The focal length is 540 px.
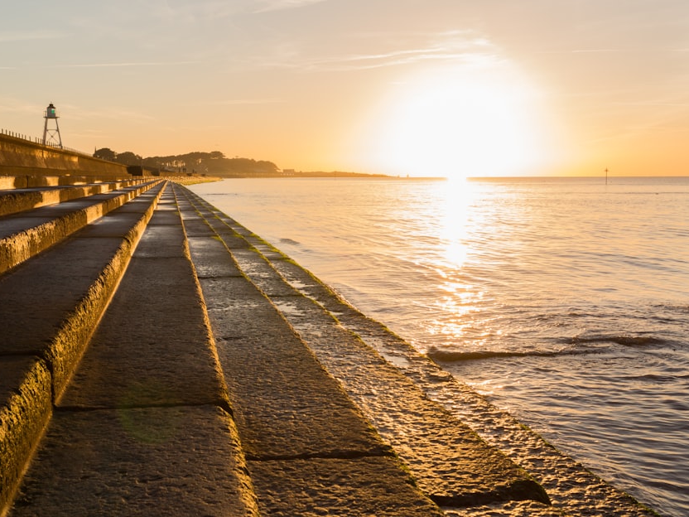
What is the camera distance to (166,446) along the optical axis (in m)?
1.64

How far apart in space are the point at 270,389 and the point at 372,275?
7.98 m

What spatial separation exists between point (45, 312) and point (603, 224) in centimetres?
2591

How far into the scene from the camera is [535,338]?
5794 mm

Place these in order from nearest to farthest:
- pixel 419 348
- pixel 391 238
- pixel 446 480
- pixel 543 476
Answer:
pixel 446 480 → pixel 543 476 → pixel 419 348 → pixel 391 238

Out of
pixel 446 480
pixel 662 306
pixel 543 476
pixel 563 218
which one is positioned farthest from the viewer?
pixel 563 218

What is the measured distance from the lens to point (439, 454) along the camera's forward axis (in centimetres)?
224

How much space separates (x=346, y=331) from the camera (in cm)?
443

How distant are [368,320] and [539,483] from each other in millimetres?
3273

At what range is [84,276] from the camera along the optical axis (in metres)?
2.99

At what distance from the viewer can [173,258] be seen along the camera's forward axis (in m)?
4.95

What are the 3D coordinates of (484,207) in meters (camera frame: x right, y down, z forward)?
(11.83, -4.29, 45.44)

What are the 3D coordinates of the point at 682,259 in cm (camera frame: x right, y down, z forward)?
(827, 3, 1313)

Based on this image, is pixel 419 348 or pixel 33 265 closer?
pixel 33 265

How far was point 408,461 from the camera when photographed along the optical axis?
217cm

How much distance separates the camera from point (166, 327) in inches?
107

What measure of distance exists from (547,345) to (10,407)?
5050 mm

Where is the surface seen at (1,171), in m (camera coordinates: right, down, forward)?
(-7.10, -1.81, 11.26)

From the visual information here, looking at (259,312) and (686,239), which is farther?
(686,239)

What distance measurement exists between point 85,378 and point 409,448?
4.39 feet

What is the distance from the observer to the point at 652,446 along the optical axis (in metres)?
3.40

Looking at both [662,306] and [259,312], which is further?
[662,306]

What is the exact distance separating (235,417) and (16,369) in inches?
32.8
